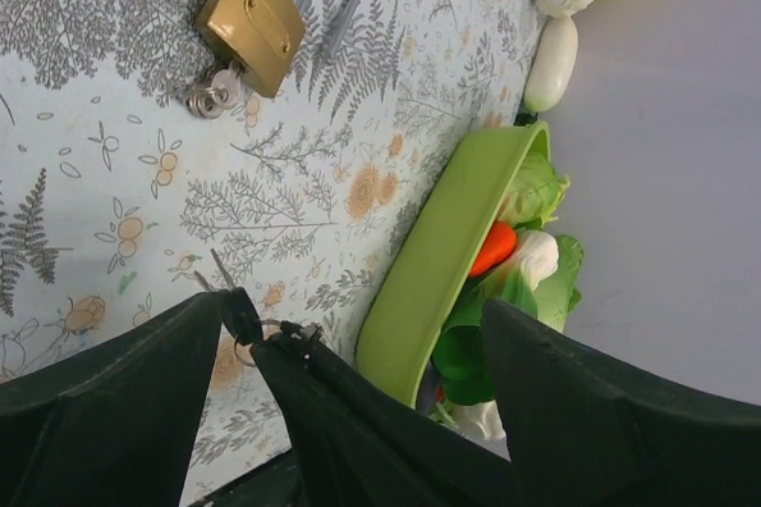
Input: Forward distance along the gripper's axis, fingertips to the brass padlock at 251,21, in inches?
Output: 5.9 in or so.
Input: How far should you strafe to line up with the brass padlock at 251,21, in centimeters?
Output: That's 4.8 cm to the left.
